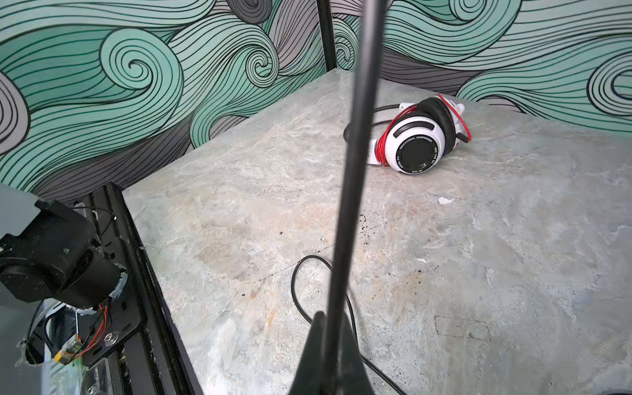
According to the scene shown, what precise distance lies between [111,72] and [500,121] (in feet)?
2.706

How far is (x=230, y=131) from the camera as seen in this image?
65.4 centimetres

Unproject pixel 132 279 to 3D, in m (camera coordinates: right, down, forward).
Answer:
(-0.284, 0.119, 0.386)

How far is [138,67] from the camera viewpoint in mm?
533

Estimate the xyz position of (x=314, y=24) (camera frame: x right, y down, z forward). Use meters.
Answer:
(-0.001, -0.530, 0.748)

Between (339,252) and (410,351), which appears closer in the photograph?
(339,252)

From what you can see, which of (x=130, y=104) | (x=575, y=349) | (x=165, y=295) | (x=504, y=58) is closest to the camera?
(x=575, y=349)

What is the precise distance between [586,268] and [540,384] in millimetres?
153

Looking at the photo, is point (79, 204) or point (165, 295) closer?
point (165, 295)

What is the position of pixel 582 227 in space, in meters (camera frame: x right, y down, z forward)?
(0.366, 0.039, 0.299)

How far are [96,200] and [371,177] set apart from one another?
2.009ft

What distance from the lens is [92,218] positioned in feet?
1.684

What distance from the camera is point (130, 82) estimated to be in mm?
536

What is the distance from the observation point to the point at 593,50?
36.8 cm

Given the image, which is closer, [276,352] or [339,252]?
[339,252]

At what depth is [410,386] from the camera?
238mm

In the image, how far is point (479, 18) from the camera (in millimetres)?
464

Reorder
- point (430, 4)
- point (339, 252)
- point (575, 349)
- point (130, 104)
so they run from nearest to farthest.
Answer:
point (339, 252) < point (575, 349) < point (430, 4) < point (130, 104)

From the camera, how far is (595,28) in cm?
35.5

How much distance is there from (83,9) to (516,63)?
85.2 centimetres

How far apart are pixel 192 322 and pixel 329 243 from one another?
21.2cm

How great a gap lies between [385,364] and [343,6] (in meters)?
0.835

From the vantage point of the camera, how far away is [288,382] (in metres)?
0.265
